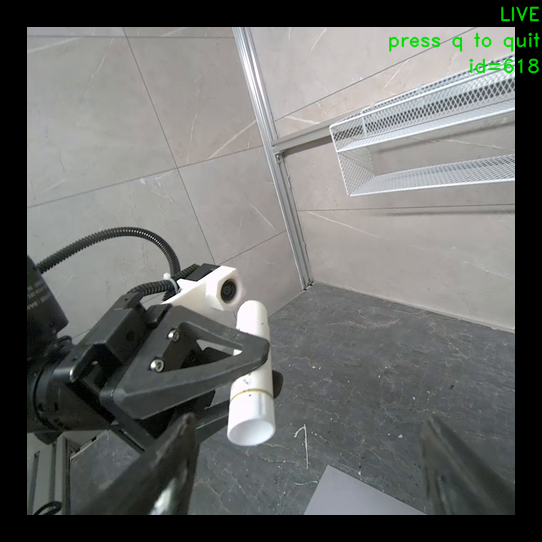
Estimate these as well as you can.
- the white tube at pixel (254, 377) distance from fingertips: 0.073 m
